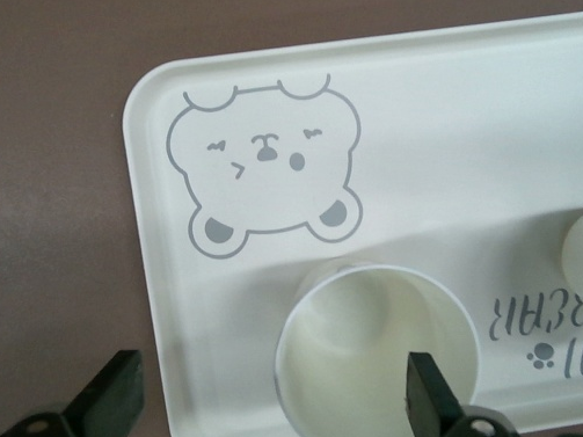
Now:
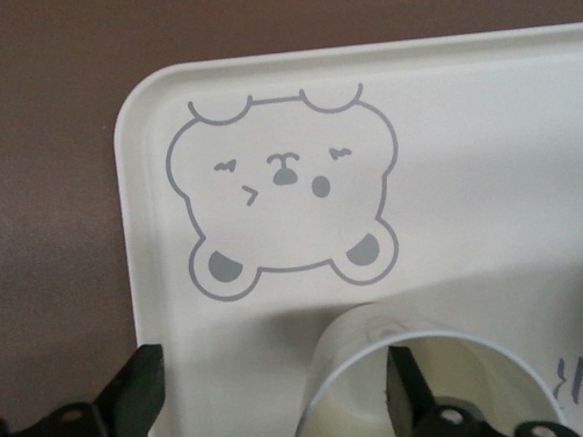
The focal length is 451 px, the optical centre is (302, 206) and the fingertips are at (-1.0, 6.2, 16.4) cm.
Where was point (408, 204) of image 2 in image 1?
[370, 175]
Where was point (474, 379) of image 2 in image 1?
[423, 318]
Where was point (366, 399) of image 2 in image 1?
[337, 335]
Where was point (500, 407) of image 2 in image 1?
[441, 341]
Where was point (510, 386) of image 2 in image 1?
[453, 324]
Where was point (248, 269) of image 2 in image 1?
[238, 232]
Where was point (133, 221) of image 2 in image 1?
[141, 194]
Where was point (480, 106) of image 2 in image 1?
[430, 91]
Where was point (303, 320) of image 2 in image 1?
[285, 272]
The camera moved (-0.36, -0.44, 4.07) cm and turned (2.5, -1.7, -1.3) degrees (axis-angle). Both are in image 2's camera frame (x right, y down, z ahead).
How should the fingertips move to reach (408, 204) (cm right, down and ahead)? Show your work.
In image 1: (370, 175)
Lens distortion: small
Without the rotation = (370, 175) rotated by (-2.5, 1.7, 1.3) degrees = (384, 196)
Shift in x = 384 − 408 = -24 px
Pixels from centre = 384 − 302 = 82 px
Depth = (focal length × move right − pixels from centre × move ahead) / shift = (451 × (-0.36) − 82 × 4.07) / (-24) = (-162.36 − 333.74) / (-24) = -496.1 / (-24) = 20.7 cm
Right of the camera = (x − centre x) × depth / focal length = (408 − 302) × 20.7 / 451 = 4.9 cm
Down from the camera = (y − centre y) × depth / focal length = (204 − 206) × 20.7 / 451 = -0.1 cm
From the fingertips = (right, down, depth) − fingertips = (4.9, -0.1, 20.7) − (-1.0, 6.2, 16.4) = (5.9, -6.3, 4.3) cm
Between the fingers? no
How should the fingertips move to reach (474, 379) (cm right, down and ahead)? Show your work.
In image 1: (423, 318)
Lens distortion: small
Without the rotation = (423, 318) rotated by (-2.5, 1.7, 1.3) degrees = (436, 343)
Shift in x = 436 − 474 = -38 px
Pixels from centre = 436 − 302 = 134 px
Depth = (focal length × move right − pixels from centre × move ahead) / shift = (451 × (-0.36) − 134 × 4.07) / (-38) = (-162.36 − 545.38) / (-38) = -707.74 / (-38) = 18.6 cm
Right of the camera = (x − centre x) × depth / focal length = (474 − 302) × 18.6 / 451 = 7.1 cm
Down from the camera = (y − centre y) × depth / focal length = (379 − 206) × 18.6 / 451 = 7.1 cm
From the fingertips = (right, down, depth) − fingertips = (7.1, 7.1, 18.6) − (-1.0, 6.2, 16.4) = (8.1, 0.9, 2.2) cm
Between the fingers? no
